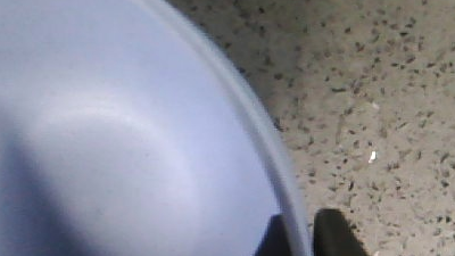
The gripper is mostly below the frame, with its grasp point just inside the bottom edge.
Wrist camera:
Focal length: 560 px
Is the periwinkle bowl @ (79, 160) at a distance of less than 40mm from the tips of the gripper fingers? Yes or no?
No.

